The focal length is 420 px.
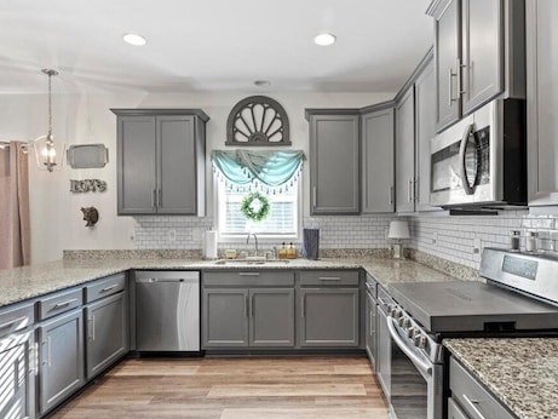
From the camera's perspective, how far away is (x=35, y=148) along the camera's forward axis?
4520mm

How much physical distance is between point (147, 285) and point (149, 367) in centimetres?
74

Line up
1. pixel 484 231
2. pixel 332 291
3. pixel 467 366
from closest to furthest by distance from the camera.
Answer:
pixel 467 366 → pixel 484 231 → pixel 332 291

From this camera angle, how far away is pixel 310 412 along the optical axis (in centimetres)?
285

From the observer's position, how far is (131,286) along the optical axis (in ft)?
13.3

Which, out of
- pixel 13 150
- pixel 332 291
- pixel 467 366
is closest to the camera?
pixel 467 366

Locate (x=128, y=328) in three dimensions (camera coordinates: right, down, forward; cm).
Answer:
(-139, 111, 404)

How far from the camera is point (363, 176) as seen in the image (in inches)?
164

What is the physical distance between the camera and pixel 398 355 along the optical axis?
2041 millimetres

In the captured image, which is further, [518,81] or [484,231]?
[484,231]

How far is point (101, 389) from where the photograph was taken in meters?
3.39

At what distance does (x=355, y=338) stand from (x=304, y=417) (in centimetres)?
125

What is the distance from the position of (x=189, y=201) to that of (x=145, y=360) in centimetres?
156

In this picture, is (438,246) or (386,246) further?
(386,246)

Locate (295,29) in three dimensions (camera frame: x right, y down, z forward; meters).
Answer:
(0.13, -1.30, 3.09)

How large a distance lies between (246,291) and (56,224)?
2.29 meters

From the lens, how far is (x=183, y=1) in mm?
2736

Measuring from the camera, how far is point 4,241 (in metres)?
4.59

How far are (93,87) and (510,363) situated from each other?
4.57m

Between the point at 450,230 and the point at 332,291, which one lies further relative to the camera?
the point at 332,291

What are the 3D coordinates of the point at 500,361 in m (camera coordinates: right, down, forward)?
(0.68, 0.46, 1.24)

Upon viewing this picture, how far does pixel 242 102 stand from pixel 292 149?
736 millimetres

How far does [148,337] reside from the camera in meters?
4.05
